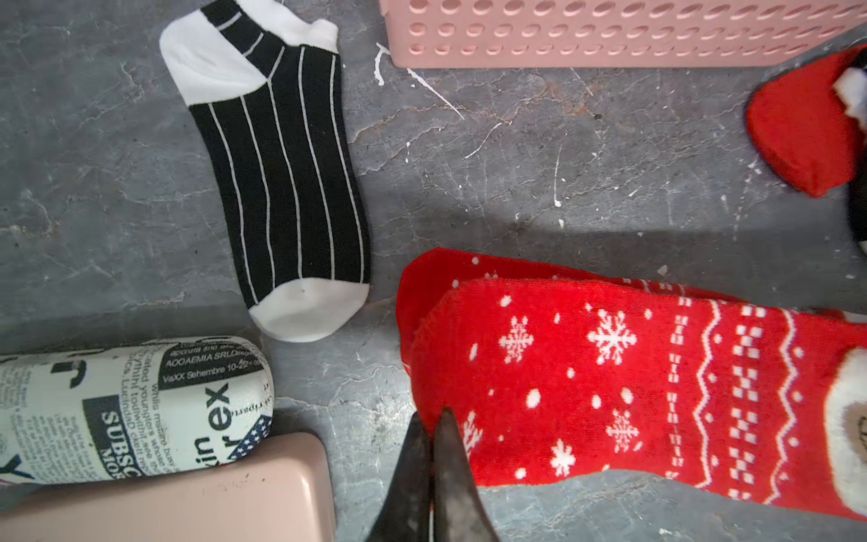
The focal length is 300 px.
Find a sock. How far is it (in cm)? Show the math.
Location: (585, 377)
Endpoints: (635, 470), (651, 293)
Apparent size = √((651 - 635)² + (470 - 293)²) = 178 px
Physical size ≈ 8.7 cm
Depth = focal length · physical size / apparent size = 300 · 8.7 / 178 = 14.7 cm
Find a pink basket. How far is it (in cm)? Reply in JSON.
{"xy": [440, 32], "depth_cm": 15.9}
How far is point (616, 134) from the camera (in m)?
0.204
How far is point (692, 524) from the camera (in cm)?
20.2
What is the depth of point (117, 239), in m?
0.178
